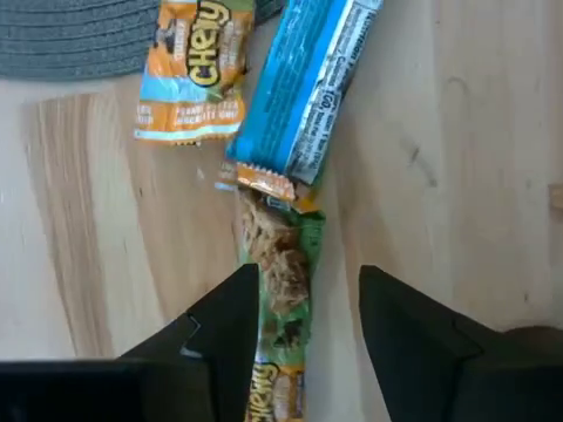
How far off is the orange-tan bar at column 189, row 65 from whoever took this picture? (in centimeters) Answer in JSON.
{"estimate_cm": 13.4}
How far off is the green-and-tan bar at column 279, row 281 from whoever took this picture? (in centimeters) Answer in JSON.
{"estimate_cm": 15.7}
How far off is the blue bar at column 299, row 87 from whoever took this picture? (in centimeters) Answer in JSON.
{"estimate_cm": 14.6}
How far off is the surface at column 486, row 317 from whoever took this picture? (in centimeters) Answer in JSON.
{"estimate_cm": 17.8}
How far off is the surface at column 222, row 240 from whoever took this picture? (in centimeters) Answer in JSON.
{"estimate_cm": 17.0}
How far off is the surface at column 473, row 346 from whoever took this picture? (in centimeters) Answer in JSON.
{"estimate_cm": 6.2}
